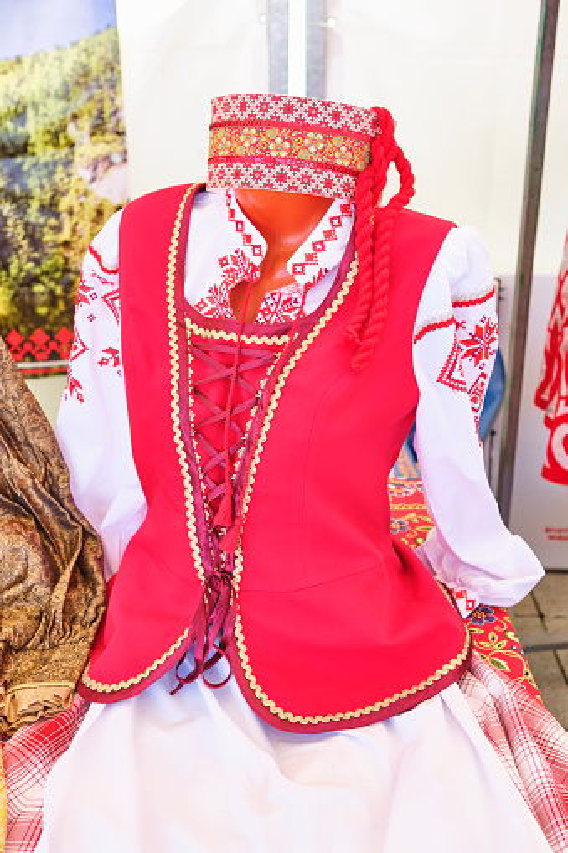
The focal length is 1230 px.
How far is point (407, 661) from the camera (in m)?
1.273
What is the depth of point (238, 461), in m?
1.273
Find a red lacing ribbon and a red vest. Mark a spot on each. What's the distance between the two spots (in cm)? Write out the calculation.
Red lacing ribbon: pixel (233, 522), depth ~ 127.5 cm
Red vest: pixel (295, 500), depth ~ 127.0 cm
Offset across the image ~ 6.8 cm
Depth offset = 127.5 - 127.0 = 0.5 cm
Straight-line distance = sqrt(offset across the image**2 + depth offset**2) = sqrt(6.8**2 + 0.5**2) = 6.8 cm
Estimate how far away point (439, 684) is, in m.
1.255
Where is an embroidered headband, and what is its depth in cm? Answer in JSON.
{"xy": [289, 144], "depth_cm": 122.5}
